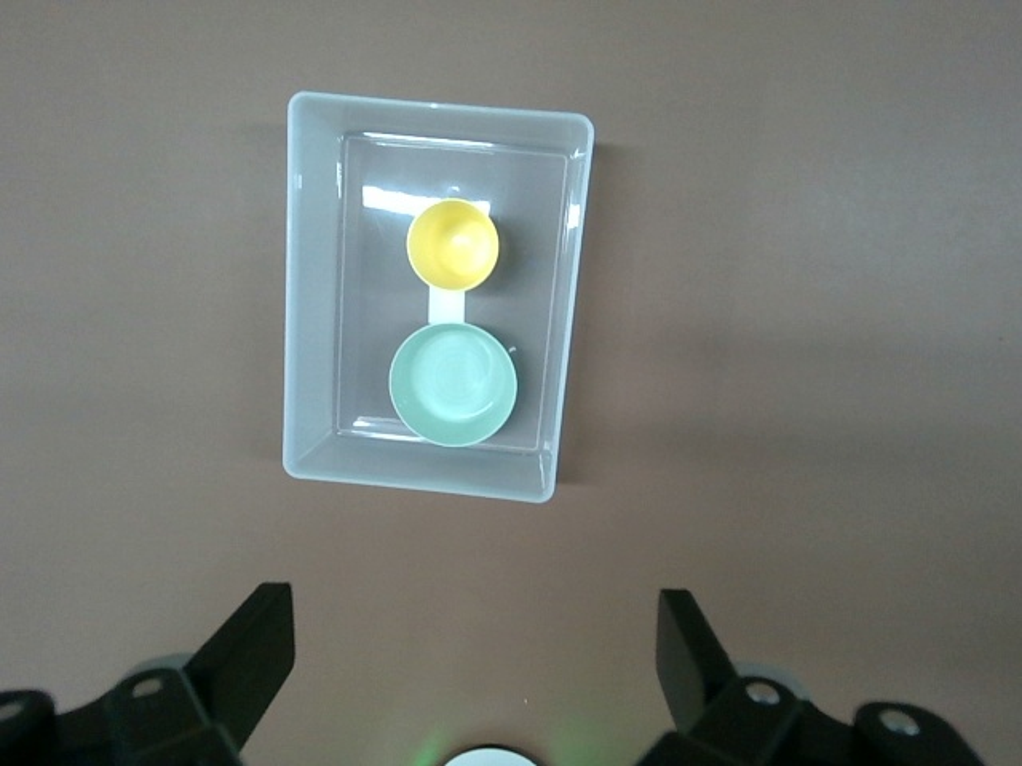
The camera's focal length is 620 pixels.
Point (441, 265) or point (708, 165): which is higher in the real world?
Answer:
Point (441, 265).
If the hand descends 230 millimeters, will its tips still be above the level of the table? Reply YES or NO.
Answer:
YES.
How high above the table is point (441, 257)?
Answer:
49 millimeters.
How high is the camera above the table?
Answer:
613 millimeters.
